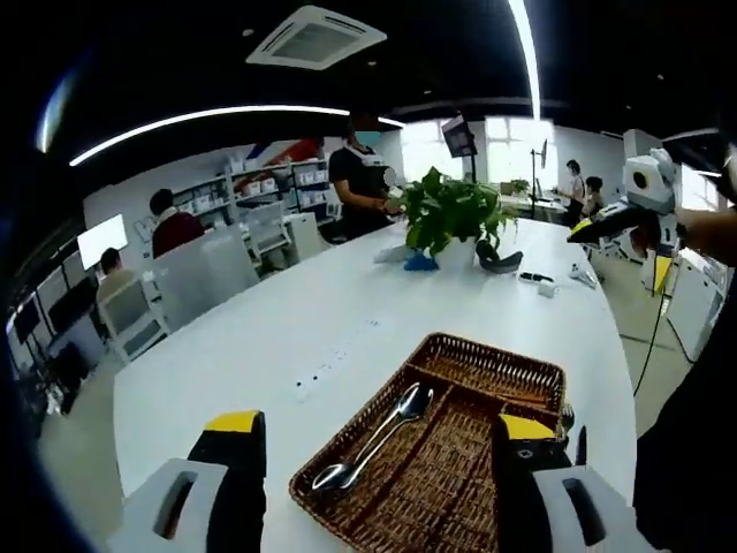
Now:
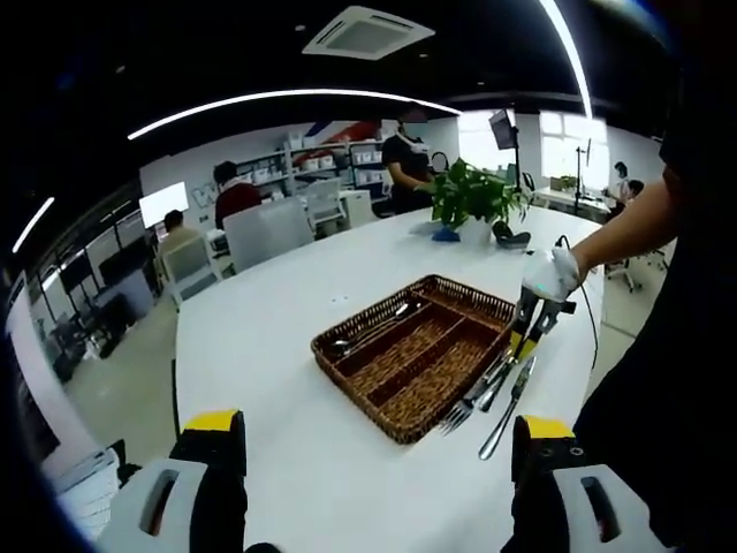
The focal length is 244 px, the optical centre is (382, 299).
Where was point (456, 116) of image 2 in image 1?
[399, 129]
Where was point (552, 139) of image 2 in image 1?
[498, 144]
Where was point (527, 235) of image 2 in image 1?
[520, 255]
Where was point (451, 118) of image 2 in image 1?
[395, 131]
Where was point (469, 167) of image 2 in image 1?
[441, 178]
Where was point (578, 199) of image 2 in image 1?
[534, 202]
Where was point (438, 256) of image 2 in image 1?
[418, 291]
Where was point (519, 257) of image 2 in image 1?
[514, 283]
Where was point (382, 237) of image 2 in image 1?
[343, 270]
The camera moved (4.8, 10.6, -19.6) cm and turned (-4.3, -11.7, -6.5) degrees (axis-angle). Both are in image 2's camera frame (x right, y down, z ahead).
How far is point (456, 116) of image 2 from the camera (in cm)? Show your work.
Same point in image 1: (399, 129)
Lens distortion: too large to triangulate
Depth by eye ≈ 453.6 cm
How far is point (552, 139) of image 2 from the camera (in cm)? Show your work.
Same point in image 1: (498, 144)
Lens distortion: too large to triangulate
Depth by eye ≈ 331.0 cm
